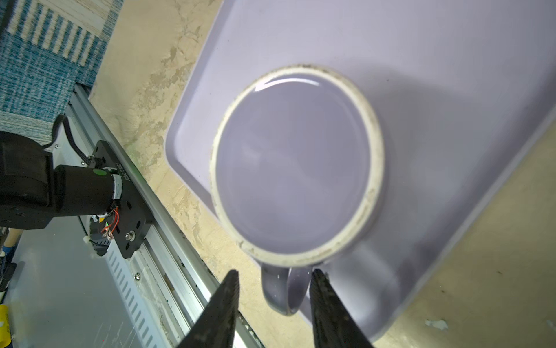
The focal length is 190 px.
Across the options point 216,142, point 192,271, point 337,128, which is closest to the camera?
point 337,128

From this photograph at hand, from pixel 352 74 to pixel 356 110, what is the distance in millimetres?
106

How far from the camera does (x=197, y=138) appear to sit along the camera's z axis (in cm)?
22.5

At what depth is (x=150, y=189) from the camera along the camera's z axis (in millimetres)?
272

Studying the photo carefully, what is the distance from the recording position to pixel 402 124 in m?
0.132

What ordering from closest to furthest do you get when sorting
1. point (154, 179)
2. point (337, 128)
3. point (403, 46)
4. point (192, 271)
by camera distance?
point (337, 128) < point (403, 46) < point (192, 271) < point (154, 179)

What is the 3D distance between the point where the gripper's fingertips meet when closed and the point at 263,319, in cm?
10.0

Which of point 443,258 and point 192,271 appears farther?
point 192,271

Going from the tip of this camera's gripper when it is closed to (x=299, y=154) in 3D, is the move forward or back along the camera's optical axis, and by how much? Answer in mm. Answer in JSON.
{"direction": "back", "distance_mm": 19}

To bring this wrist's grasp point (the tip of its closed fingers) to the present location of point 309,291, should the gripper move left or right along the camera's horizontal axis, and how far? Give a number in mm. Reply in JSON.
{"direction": "right", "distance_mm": 18}

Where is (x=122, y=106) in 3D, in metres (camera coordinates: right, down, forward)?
(-0.253, -0.100, 0.324)

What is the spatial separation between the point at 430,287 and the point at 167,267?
253mm

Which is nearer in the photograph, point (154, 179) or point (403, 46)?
point (403, 46)

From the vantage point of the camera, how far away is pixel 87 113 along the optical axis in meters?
0.387

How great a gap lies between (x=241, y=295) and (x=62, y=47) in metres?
0.570

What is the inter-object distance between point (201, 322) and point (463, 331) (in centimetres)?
14.3

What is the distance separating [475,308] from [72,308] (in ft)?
1.704

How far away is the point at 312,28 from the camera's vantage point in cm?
17.1

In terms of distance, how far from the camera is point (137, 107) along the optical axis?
0.987 ft

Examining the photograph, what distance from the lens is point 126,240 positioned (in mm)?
260

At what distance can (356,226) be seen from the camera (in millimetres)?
61

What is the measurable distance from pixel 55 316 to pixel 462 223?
0.594 m

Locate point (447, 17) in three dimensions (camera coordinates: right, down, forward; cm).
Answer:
(11.1, -9.3, 12.6)

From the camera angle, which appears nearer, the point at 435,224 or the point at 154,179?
the point at 435,224

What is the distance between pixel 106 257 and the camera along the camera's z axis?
294 mm

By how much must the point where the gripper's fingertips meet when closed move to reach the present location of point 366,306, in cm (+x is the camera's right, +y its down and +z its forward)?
(6.2, 3.4, 3.6)

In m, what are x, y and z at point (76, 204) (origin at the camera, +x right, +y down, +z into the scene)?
(-0.242, 0.037, 0.239)
